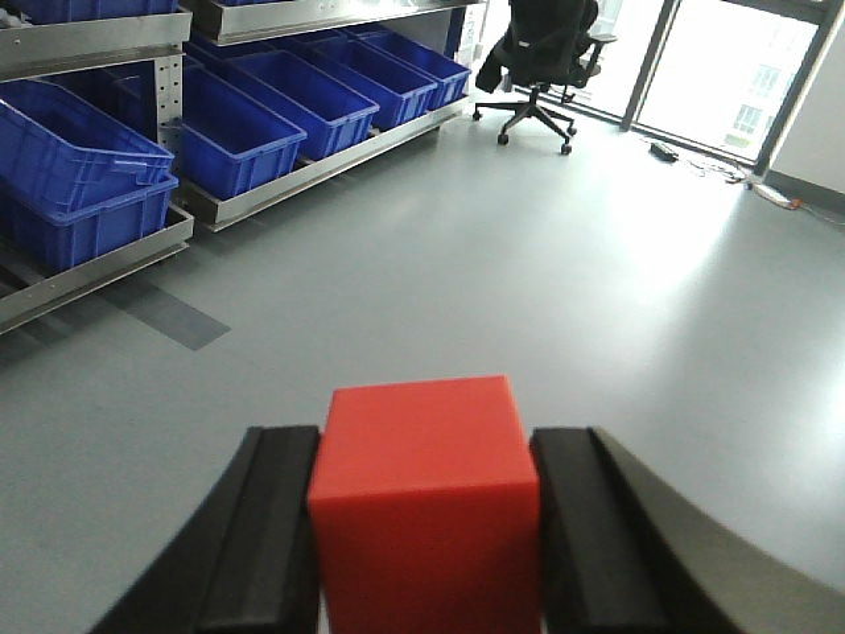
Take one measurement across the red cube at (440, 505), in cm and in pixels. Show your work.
Physical size ≈ 3.2 cm
Edges: (309, 508), (538, 504)
Size in pixels = √((538 − 309)² + (508 − 504)²) = 229 px
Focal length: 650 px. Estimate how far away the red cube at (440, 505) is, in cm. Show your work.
Distance from the camera = focal length × physical size / size in pixels = 650 × 3.2 / 229 = 9.1 cm
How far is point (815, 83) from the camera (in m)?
3.423
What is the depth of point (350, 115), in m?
2.353
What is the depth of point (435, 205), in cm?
274.9
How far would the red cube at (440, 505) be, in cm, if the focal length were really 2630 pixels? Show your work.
Distance from the camera = focal length × physical size / size in pixels = 2630 × 3.2 / 229 = 36.8 cm
